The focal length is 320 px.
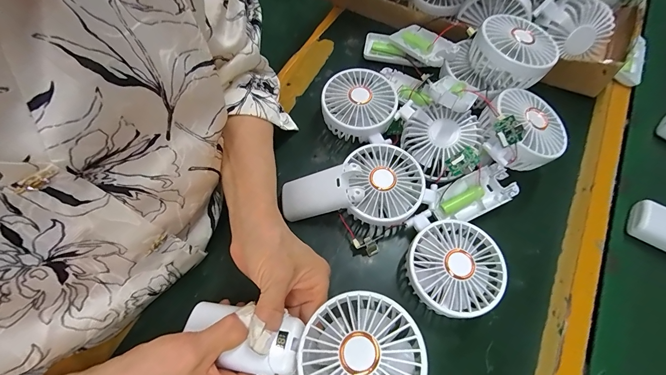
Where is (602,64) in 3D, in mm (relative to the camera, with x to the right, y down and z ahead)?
(322, -147, 379)

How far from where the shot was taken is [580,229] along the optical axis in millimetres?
359

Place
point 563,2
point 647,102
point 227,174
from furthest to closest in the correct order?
point 647,102 > point 563,2 > point 227,174

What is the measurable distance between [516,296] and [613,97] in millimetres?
330

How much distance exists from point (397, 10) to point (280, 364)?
0.442 meters

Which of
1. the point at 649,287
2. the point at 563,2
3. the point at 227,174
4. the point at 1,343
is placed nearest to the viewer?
the point at 1,343

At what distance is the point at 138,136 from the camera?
0.695ft

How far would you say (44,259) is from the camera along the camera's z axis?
20.0 cm

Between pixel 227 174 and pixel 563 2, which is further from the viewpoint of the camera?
pixel 563 2

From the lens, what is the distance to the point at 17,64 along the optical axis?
15.7 cm

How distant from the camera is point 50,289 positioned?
0.204m

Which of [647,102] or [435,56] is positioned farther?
[647,102]

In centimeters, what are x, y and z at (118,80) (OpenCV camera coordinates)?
(-12.0, -6.0, 17.8)

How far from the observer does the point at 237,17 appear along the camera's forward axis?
0.301 m

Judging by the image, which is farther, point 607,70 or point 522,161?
point 607,70

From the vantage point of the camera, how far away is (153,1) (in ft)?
0.623

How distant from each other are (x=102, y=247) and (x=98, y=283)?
30mm

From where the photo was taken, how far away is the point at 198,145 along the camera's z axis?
0.823ft

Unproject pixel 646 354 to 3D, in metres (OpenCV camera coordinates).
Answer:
(0.328, 0.175, 0.333)

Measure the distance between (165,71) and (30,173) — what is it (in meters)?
0.092

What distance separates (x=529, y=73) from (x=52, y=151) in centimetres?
41.1

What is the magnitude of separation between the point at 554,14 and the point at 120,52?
460mm

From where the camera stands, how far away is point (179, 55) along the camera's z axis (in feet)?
0.690
